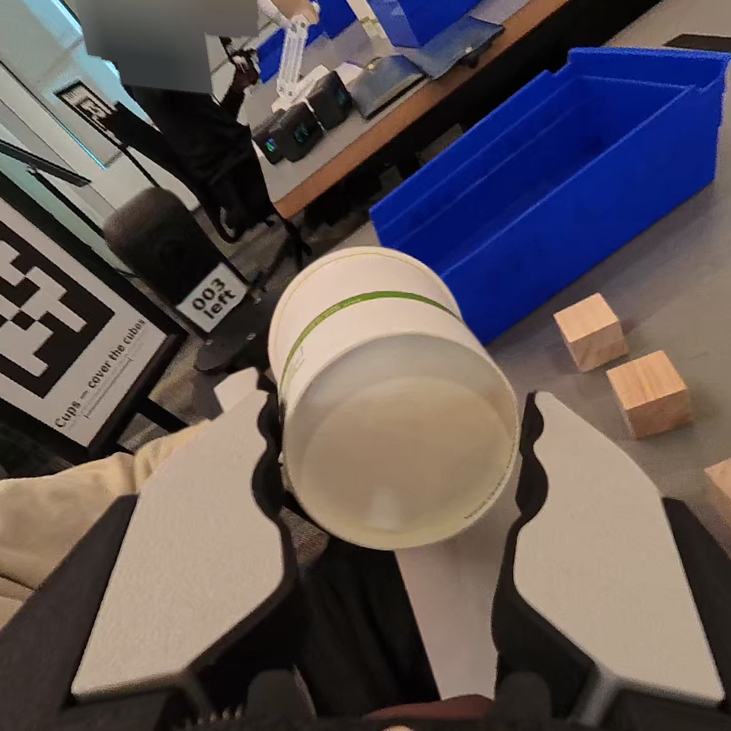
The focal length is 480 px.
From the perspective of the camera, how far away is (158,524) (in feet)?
0.27

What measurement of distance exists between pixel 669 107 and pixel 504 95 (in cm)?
52.4

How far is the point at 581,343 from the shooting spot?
367mm

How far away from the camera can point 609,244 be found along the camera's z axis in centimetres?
44.9

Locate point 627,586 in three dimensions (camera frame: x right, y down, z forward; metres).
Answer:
(0.040, 0.033, 0.065)

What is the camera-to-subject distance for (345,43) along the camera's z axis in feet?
4.63

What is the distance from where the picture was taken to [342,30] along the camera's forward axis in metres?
1.57

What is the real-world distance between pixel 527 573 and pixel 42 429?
2.115 feet

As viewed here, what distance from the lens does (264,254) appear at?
333.4 centimetres

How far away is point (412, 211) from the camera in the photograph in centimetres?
58.8

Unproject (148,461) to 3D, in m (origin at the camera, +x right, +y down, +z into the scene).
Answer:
(-0.212, 0.099, 0.481)

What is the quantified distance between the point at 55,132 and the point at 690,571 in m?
5.64

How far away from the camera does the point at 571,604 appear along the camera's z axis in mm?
63

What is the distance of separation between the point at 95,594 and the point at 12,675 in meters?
0.01

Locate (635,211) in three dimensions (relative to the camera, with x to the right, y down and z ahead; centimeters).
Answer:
(24.7, -13.7, 43.7)

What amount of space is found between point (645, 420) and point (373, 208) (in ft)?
1.28

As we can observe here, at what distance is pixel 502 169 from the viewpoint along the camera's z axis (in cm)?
58.7
